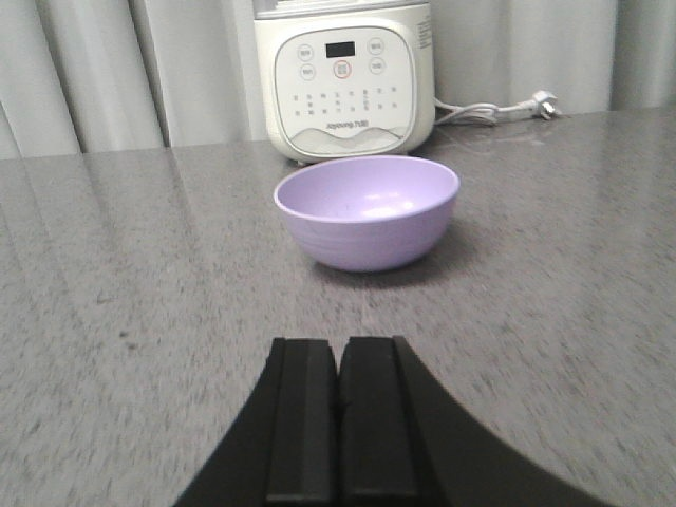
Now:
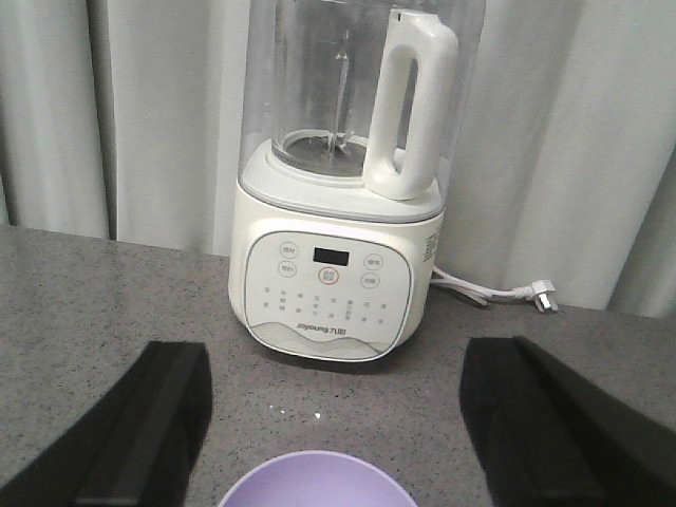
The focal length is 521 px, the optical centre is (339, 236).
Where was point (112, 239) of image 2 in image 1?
[167, 147]
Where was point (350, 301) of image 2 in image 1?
[364, 90]
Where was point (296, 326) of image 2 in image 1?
[326, 128]
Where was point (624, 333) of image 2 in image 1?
[628, 115]
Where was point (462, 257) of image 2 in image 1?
[467, 90]
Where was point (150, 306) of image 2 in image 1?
[207, 168]
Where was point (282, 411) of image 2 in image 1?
hidden
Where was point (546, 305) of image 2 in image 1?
[550, 110]
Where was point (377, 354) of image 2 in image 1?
[399, 139]
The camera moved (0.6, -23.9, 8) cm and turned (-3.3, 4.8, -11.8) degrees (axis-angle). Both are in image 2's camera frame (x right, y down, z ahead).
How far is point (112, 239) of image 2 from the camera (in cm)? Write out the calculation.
Same point in image 1: (167, 147)
Lens distortion: small
With the camera's turn undone = (167, 147) rotated by (3.3, -4.8, 11.8) degrees = (141, 73)
Disparity in y = 73 - 239 = -166 px
Pixels from centre = 73 - 236 = -163 px
Depth = (focal length · move down - pixels from centre · move ahead) / disparity = (521 · (-23.9) - (-163) · 8) / (-166) = (-12451.9 - (-1304)) / (-166) = -11147.9 / (-166) = 67.2 cm
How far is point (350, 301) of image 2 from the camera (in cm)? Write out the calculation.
Same point in image 1: (364, 90)
Lens distortion: small
With the camera's turn undone = (364, 90) rotated by (3.3, -4.8, 11.8) degrees = (354, 62)
Disparity in y = 62 - 301 = -239 px
Pixels from centre = 62 - 236 = -174 px
Depth = (focal length · move down - pixels from centre · move ahead) / disparity = (521 · (-23.9) - (-174) · 8) / (-239) = (-12451.9 - (-1392)) / (-239) = -11059.9 / (-239) = 46.3 cm
